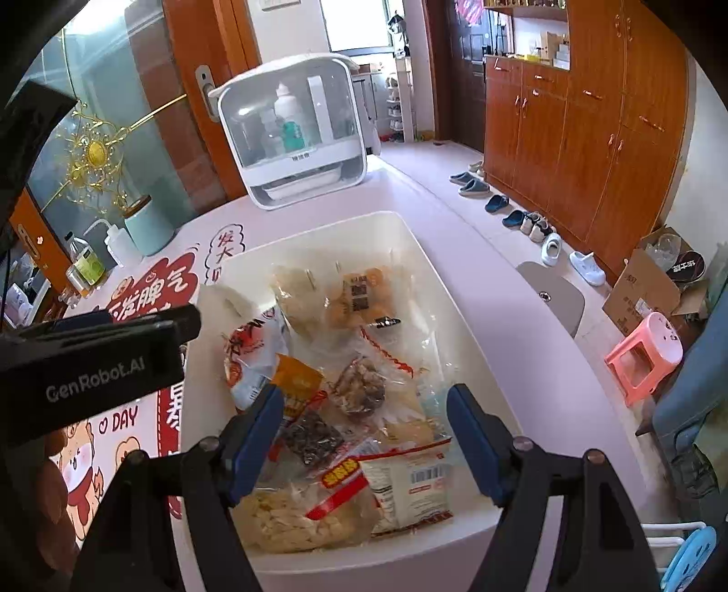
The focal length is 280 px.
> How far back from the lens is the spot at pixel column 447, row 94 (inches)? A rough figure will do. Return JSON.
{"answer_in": 88}
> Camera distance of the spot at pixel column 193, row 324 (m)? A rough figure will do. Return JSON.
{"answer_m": 0.13}
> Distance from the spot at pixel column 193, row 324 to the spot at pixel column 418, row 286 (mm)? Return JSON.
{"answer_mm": 221}
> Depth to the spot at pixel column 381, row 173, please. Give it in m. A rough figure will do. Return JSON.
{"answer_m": 0.57}
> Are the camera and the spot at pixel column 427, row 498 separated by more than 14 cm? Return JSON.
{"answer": true}
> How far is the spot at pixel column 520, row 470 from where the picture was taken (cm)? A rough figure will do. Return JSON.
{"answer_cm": 6}
